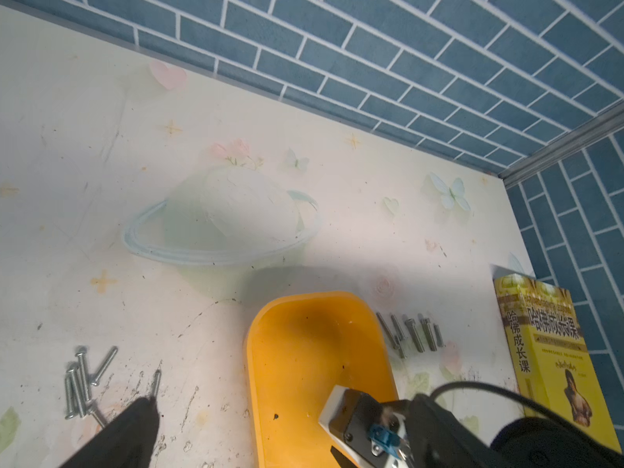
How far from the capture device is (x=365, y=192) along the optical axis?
50.1 cm

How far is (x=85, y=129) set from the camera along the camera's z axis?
30.5cm

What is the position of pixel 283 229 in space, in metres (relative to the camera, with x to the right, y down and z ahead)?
(-0.044, -0.004, 0.385)

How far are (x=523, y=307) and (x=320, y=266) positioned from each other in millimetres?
409

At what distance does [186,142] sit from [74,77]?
159 millimetres

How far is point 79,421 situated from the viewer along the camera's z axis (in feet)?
0.67

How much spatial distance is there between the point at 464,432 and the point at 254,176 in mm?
374

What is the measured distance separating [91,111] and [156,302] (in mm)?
253

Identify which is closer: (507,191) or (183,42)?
(183,42)

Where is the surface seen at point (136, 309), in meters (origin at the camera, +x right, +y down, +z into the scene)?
(-0.191, 0.076, 0.258)

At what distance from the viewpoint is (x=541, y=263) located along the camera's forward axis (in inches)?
26.89

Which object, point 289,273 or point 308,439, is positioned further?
point 289,273

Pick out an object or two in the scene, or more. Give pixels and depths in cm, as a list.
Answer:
- book (554, 348): 52.5 cm

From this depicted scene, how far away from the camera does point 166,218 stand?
310mm

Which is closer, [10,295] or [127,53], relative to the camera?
[10,295]

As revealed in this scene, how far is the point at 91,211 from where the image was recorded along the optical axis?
27.3cm

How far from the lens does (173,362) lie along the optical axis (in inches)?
10.12

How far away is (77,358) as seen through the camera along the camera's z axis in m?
0.22
